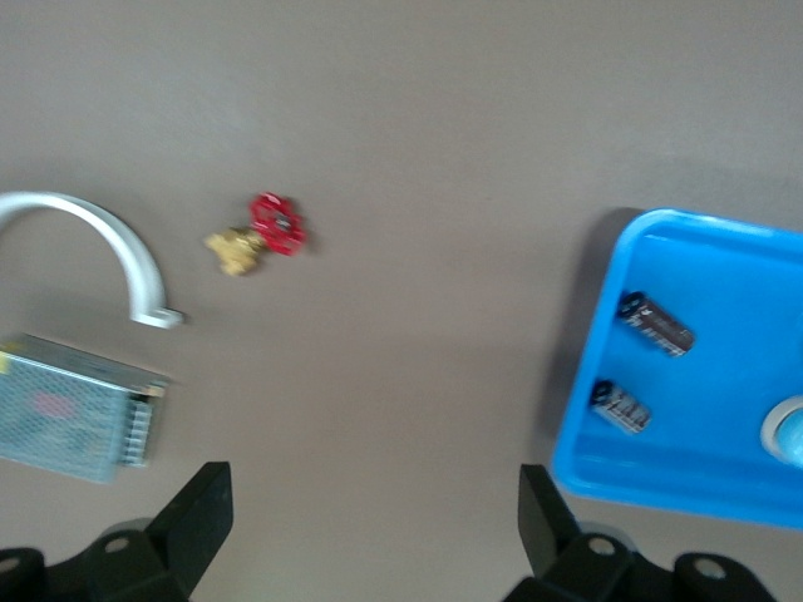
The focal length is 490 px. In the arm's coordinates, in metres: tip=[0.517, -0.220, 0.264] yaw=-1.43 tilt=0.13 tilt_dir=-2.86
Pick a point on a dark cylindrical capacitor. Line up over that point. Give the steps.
Dark cylindrical capacitor: at (636, 310)
Going straight down, the gripper lands at: (387, 310)
Offset right in the image ≈ 0.206 m
Offset up in the image ≈ 0.001 m
Image right, in the arm's axes = (cos(yaw), sin(yaw)) = (cos(-1.43), sin(-1.43)) = (0.140, -0.990)
Image up, in the arm's axes = (-sin(yaw), cos(yaw)) = (0.990, 0.140)
Move = offset right × image right + offset up × image up = 0.206 × (0.140, -0.990) + 0.001 × (0.990, 0.140) = (0.030, -0.204) m
New position = tip + move = (0.517, -0.220) + (0.030, -0.204) = (0.547, -0.424) m
Distance to move = √(0.030² + (-0.204)²) = 0.206 m
Lined up before moving (within 0.02 m)? 0.206 ≥ 0.02, so no
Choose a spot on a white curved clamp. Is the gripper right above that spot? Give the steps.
White curved clamp: at (146, 291)
Going straight down, the gripper lands at: (387, 310)
Offset right in the image ≈ -0.198 m
Offset up in the image ≈ 0.025 m
Image right, in the arm's axes = (cos(yaw), sin(yaw)) = (cos(-1.43), sin(-1.43)) = (0.140, -0.990)
Image up, in the arm's axes = (-sin(yaw), cos(yaw)) = (0.990, 0.140)
Move = offset right × image right + offset up × image up = -0.198 × (0.140, -0.990) + 0.025 × (0.990, 0.140) = (-0.003, 0.200) m
New position = tip + move = (0.517, -0.220) + (-0.003, 0.200) = (0.514, -0.020) m
Distance to move = √((-0.003)² + 0.200²) = 0.200 m
Lined up (within 0.02 m)? 0.200 ≥ 0.02, so no
